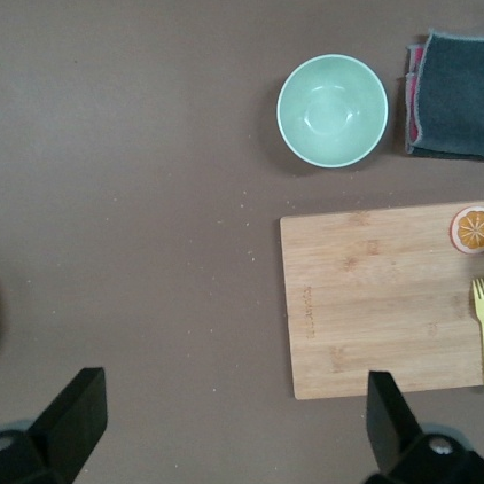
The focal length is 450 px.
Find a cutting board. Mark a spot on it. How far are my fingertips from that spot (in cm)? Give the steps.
Where the fingertips would meet: pixel (240, 381), depth ≈ 16.4 cm
Cutting board: pixel (380, 301), depth ≈ 54.7 cm
Forward = object depth − fingertip depth = 54.7 − 16.4 = 38.3 cm
Right of the fingertips ≈ 14.7 cm
Down from the fingertips ≈ 4.1 cm
Straight-line distance = √(forward² + right² + down²) = √(38.3² + 14.7² + 4.1²) = 41.2 cm
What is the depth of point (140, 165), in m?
0.538
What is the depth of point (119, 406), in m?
0.584
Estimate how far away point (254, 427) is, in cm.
58.6
